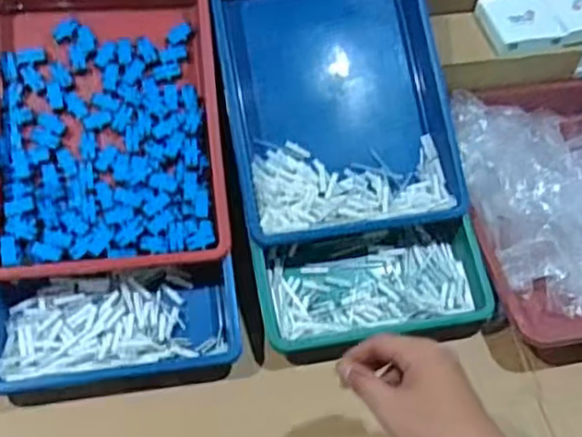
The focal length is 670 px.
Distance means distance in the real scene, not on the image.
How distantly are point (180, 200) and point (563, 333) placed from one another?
1.383ft

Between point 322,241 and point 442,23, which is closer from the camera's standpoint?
point 322,241

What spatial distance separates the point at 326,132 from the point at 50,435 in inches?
16.24

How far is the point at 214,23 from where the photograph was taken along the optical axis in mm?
719

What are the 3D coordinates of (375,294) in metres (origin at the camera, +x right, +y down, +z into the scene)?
(0.089, 0.079, 0.694)

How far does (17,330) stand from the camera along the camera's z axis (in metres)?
0.652

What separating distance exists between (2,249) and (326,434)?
13.93 inches

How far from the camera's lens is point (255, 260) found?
0.680m

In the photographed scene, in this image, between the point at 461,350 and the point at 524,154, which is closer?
the point at 461,350

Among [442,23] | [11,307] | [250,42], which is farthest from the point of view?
[442,23]

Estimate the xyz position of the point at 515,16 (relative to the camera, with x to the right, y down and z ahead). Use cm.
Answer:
(27.0, -24.3, 81.0)

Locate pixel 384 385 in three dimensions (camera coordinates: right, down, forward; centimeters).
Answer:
(7.0, 12.5, 49.3)

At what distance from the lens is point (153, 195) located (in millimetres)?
689

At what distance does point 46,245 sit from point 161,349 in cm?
15.1

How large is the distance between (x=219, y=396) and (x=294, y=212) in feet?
0.661

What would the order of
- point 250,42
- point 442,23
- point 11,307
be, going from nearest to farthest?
point 11,307, point 250,42, point 442,23

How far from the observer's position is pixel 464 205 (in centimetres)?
71.3

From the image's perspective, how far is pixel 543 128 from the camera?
0.817 metres

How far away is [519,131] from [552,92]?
0.295ft

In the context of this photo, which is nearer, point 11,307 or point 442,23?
point 11,307

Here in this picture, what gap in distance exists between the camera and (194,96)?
0.723 m

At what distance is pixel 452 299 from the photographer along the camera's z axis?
703mm

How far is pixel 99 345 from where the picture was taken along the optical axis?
0.648m
